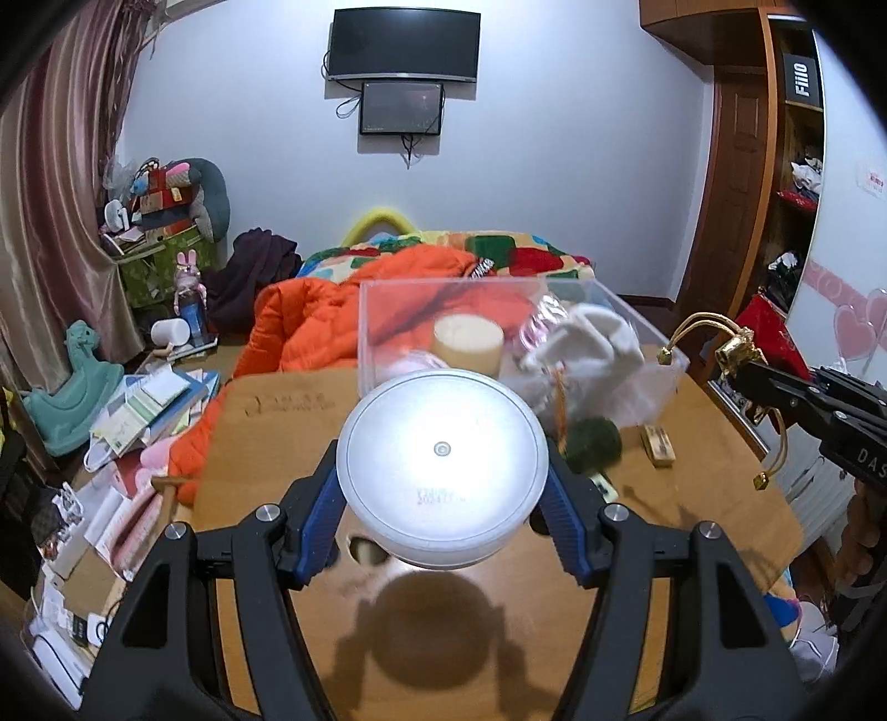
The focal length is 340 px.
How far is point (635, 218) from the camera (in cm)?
188.1
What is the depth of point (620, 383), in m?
0.23
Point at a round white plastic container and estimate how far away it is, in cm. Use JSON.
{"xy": [442, 469], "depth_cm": 9.1}
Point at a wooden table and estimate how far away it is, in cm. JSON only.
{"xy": [692, 499], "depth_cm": 21.0}
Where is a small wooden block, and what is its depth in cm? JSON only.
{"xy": [656, 443], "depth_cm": 24.8}
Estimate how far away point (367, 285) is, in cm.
31.1
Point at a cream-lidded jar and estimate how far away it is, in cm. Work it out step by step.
Location: (469, 344)
Opposite edges: (433, 333), (503, 351)
Size in the image = sqrt((503 - 433)**2 + (351 - 333)**2) = 72 px
True size ~ 5.2 cm
Distance = focal length * true size / size in the image = 340 * 5.2 / 72 = 24.6 cm
